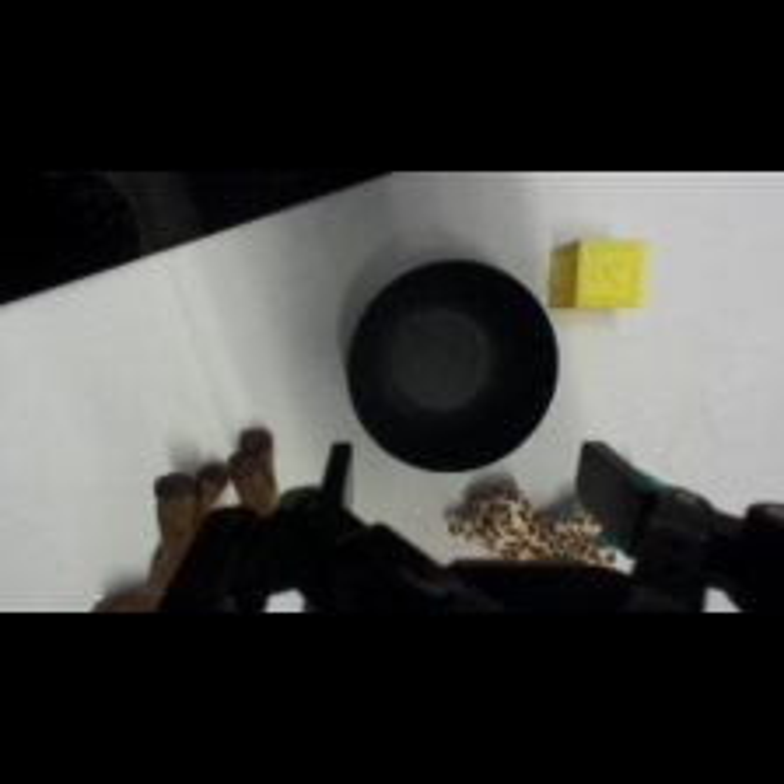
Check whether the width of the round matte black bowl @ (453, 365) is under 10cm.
No.

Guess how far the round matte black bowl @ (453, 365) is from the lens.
40.8cm or so.

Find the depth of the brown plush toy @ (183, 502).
Close to 35.6cm.

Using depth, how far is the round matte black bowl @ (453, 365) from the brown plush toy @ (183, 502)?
They're about 26.8cm apart.

